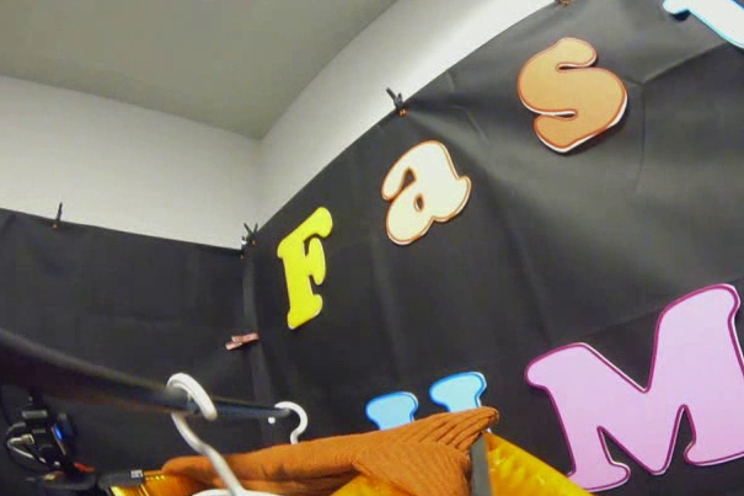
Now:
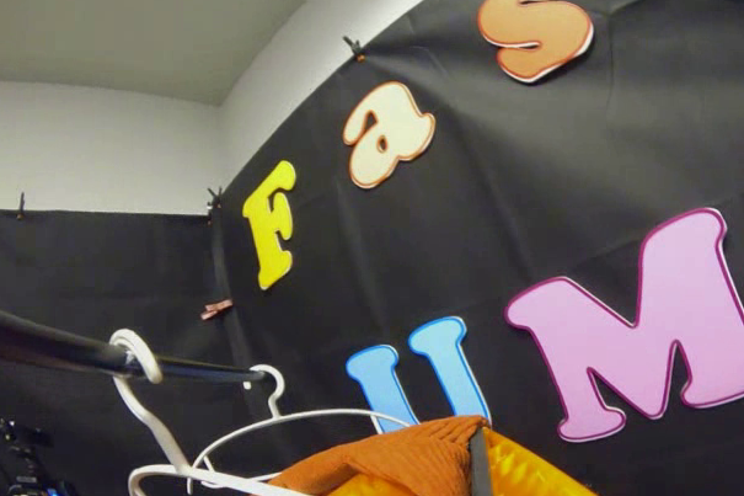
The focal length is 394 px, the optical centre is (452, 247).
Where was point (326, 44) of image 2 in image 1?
[368, 92]
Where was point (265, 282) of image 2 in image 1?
[293, 322]
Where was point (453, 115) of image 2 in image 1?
[488, 179]
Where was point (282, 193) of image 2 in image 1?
[317, 239]
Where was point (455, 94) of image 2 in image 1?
[491, 158]
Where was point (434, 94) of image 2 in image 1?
[471, 156]
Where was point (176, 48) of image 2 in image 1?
[220, 78]
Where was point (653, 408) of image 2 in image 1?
[657, 464]
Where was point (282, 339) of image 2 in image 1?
[305, 377]
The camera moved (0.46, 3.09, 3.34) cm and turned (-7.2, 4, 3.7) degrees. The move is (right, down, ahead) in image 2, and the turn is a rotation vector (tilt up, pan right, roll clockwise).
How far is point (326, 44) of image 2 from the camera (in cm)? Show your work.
Match in image 1: (368, 92)
Lens distortion: too large to triangulate
Depth by eye: about 142.6 cm
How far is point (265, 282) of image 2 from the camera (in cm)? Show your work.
Match in image 1: (293, 322)
Lens distortion: too large to triangulate
Depth by eye: about 96.5 cm
